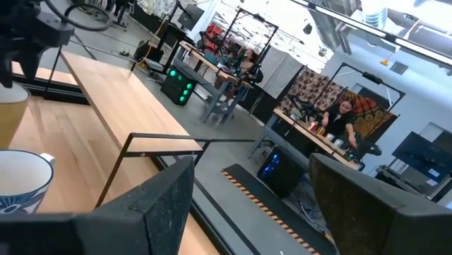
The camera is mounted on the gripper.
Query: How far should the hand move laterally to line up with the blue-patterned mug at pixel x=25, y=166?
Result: left 27.9cm
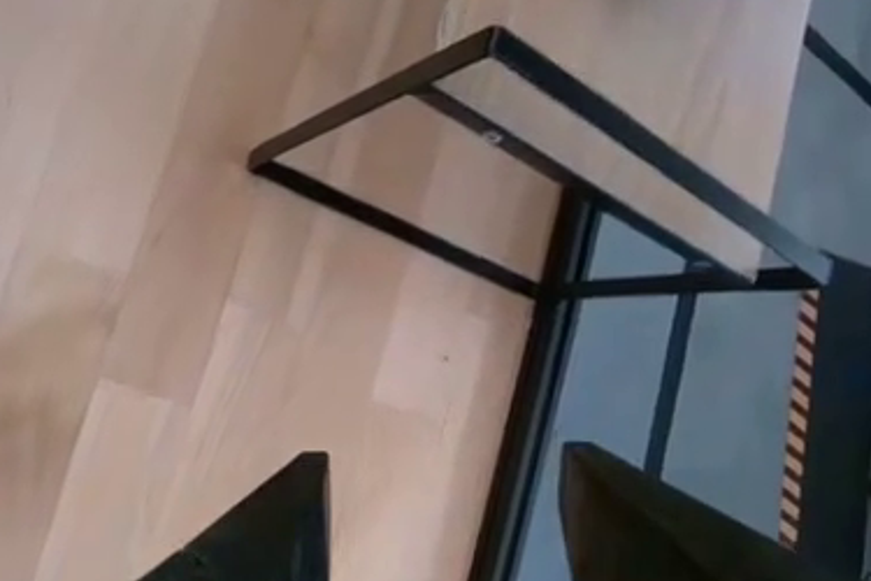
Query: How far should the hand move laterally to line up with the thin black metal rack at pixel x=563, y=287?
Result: right 11.0cm
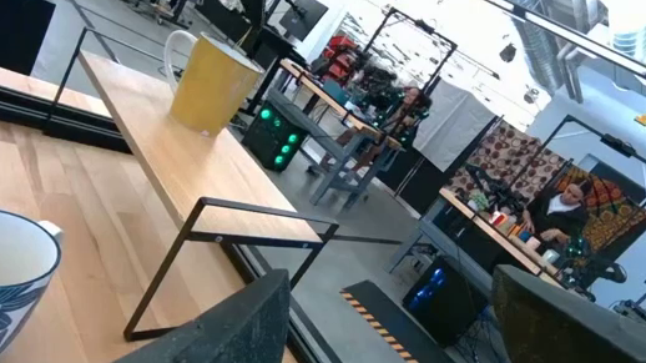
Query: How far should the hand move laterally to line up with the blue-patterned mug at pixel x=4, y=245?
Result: left 26.3cm
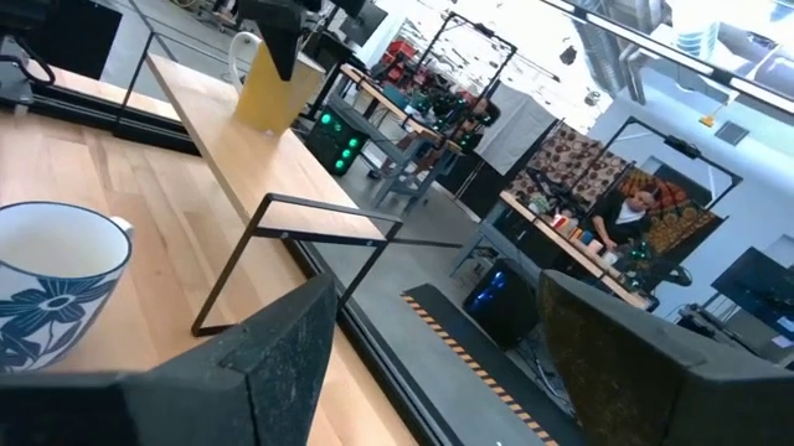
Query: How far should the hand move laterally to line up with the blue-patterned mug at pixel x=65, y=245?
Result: left 25.3cm
